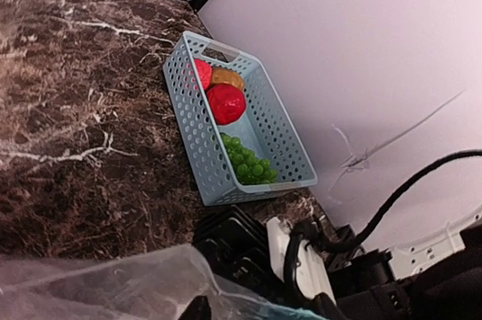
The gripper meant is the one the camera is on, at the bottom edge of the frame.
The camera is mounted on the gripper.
**Question:** State whether the round red toy fruit seen at (227, 101) appears left or right of the gripper.
**Answer:** left

**Question:** Along the tool's pointing axis, how far past the tip is the round red toy fruit seen at (227, 101)?
**Answer:** 0.425 m

